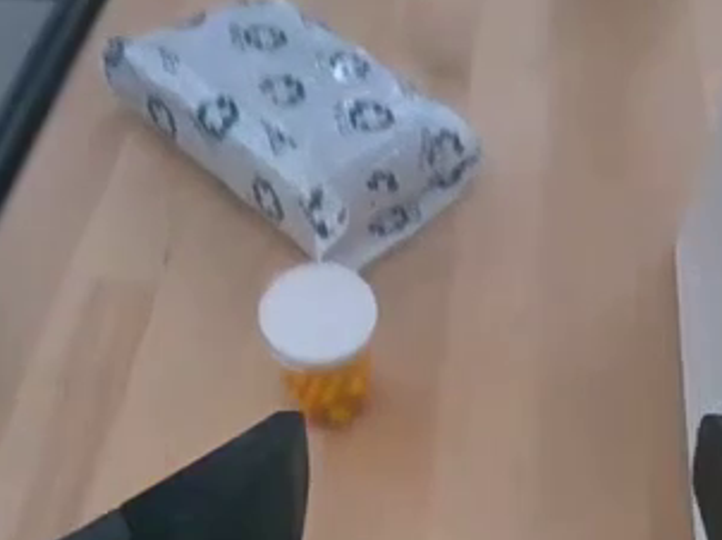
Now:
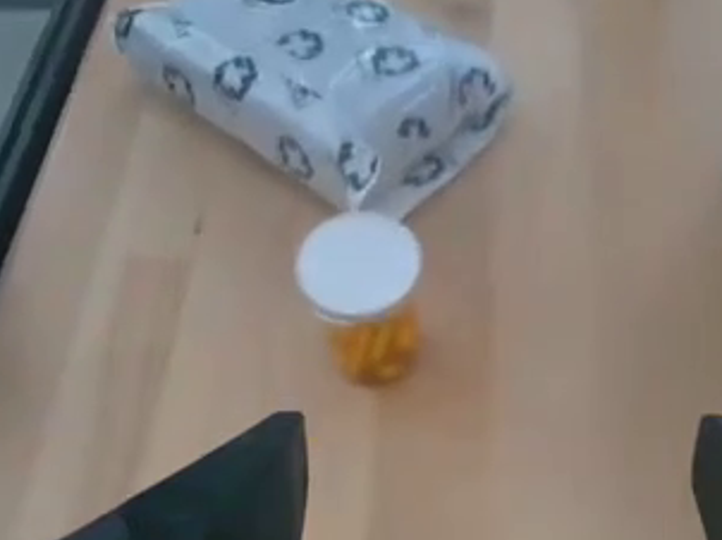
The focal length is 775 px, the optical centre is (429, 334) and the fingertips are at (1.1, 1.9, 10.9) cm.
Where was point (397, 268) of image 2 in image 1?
[354, 321]
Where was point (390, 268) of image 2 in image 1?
[347, 321]
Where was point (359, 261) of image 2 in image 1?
[318, 311]
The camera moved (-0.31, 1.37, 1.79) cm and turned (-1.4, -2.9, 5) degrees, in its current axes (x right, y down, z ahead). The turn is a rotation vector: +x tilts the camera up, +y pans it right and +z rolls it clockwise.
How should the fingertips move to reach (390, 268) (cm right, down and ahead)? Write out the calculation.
In image 1: (347, 321)
Lens distortion: small
Without the rotation = (347, 321) rotated by (1.4, 2.9, -5) degrees = (385, 308)
Parallax in y = 308 - 268 = 40 px
Pixels from centre = 308 - 334 = -26 px
Depth = (focal length × move down - pixels from centre × move ahead) / parallax = (775 × 1.37 - (-26) × 1.79) / 40 = (1061.75 - (-46.54)) / 40 = 1108.29 / 40 = 27.7 cm
Right of the camera = (x - centre x) × depth / focal length = (390 - 429) × 27.7 / 775 = -1.4 cm
Down from the camera = (y - centre y) × depth / focal length = (268 - 334) × 27.7 / 775 = -2.4 cm
From the fingertips = (right, down, depth) - fingertips = (-1.4, -2.4, 27.7) - (1.1, 1.9, 10.9) = (-2.5, -4.3, 16.8) cm
Between the fingers? no
